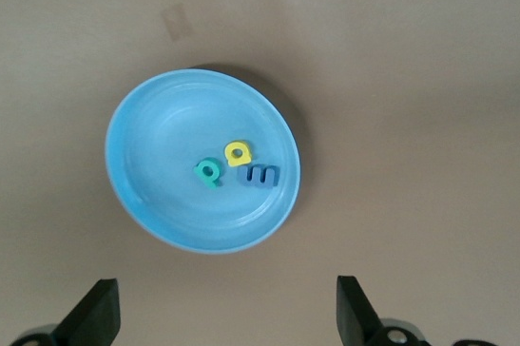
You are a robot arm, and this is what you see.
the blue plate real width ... 196 millimetres
